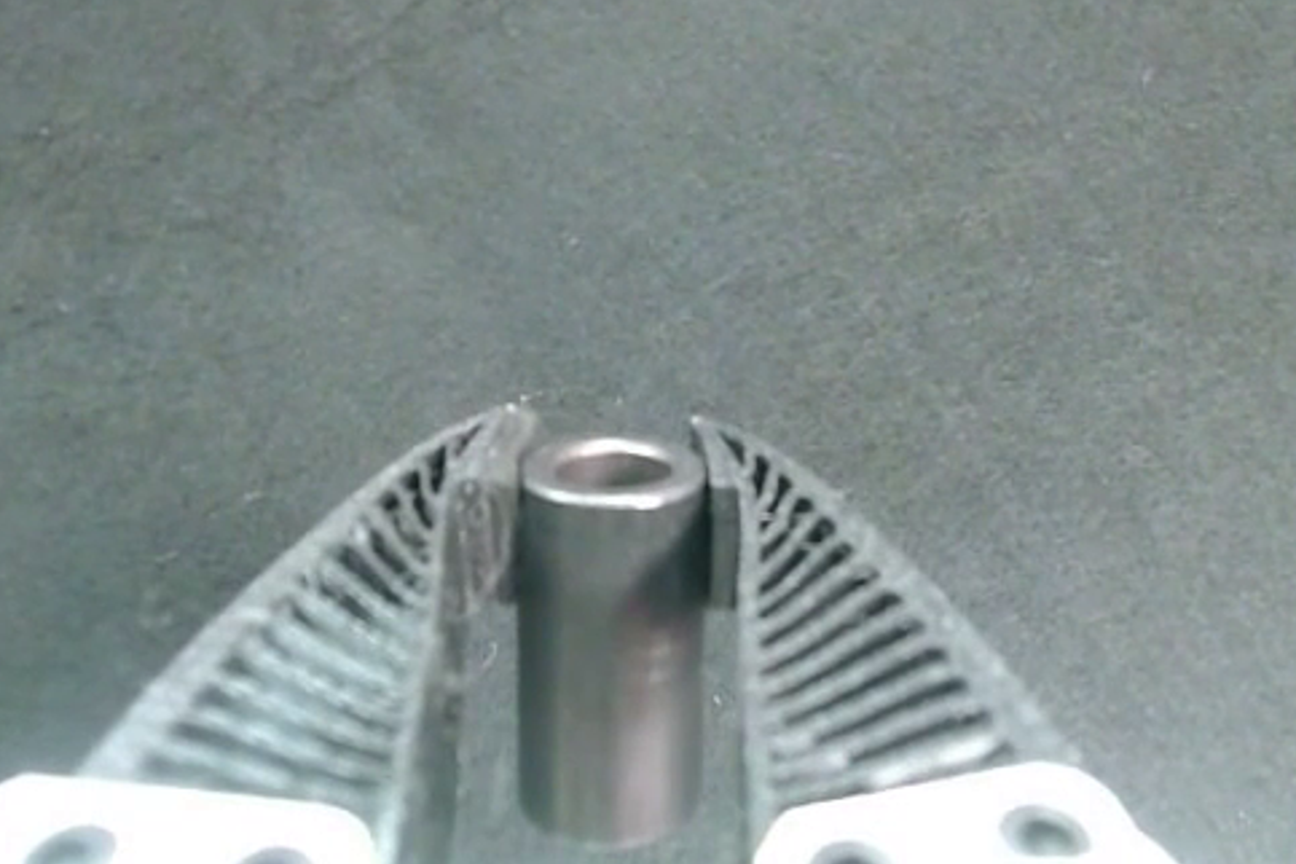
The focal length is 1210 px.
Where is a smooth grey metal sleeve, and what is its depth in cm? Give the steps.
Position in the image: (610, 508)
Edge pixels: (611, 438), (611, 843)
Apparent size = 843 - 438 = 405 px
Physical size ≈ 4.2 cm
Distance = focal length × physical size / apparent size = 1210 × 4.2 / 405 = 12.5 cm
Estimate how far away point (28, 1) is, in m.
0.23
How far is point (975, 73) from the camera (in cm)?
24.5
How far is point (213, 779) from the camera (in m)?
0.08
